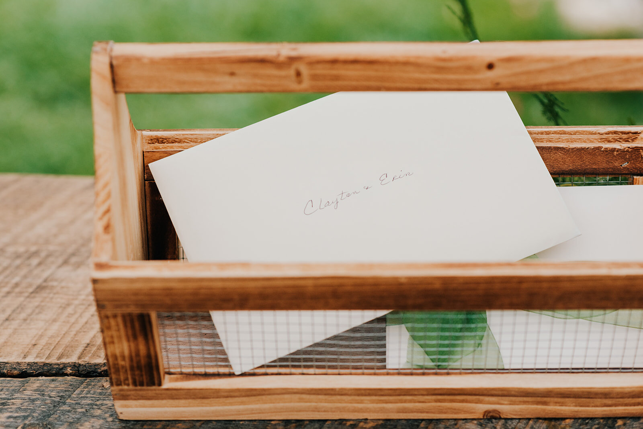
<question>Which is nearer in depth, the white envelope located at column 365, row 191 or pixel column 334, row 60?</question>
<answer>pixel column 334, row 60</answer>
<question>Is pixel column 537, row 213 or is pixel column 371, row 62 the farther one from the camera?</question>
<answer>pixel column 537, row 213</answer>
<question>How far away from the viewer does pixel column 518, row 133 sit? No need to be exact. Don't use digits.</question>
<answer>forty-two centimetres</answer>
